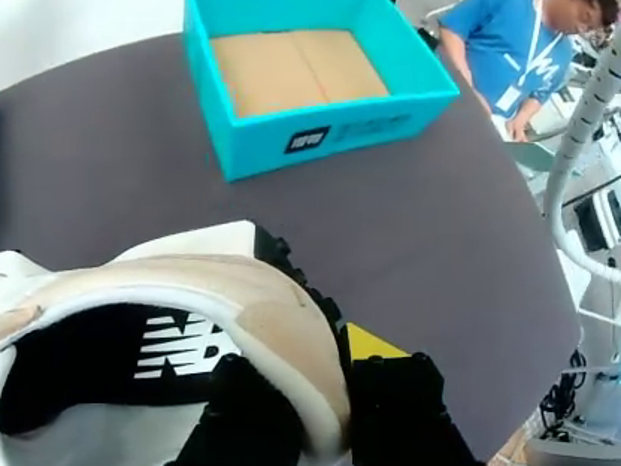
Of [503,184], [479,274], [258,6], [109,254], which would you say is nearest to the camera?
[109,254]

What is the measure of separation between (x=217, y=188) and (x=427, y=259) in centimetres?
34.2

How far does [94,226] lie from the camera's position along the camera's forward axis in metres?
0.35

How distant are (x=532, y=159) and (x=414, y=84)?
51.9 centimetres

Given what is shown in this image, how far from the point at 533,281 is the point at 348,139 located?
51.1 centimetres

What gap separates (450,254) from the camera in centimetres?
50.2

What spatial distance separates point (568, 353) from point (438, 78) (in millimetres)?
714

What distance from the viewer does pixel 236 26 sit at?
0.47 meters

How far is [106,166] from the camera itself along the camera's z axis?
0.37 metres

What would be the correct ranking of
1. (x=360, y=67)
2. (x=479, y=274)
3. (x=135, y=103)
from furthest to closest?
(x=360, y=67), (x=479, y=274), (x=135, y=103)

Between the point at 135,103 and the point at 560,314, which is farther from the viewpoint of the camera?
the point at 560,314

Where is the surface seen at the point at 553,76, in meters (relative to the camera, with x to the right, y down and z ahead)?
(0.935, -0.587, 0.829)

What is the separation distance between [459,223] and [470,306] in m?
0.15

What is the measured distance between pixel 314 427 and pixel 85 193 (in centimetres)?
43.0

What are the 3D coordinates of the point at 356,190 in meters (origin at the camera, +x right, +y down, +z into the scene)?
(0.070, -0.066, 0.480)

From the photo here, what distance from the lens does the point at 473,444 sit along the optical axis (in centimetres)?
41.0

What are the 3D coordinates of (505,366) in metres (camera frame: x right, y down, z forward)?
(0.363, 0.262, 0.474)

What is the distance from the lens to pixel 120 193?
369 millimetres

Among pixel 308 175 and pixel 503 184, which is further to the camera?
pixel 503 184

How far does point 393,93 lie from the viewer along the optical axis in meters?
0.56

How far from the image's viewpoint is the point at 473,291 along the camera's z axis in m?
0.50

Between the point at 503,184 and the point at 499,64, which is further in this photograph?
the point at 499,64

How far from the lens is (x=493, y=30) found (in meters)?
0.78
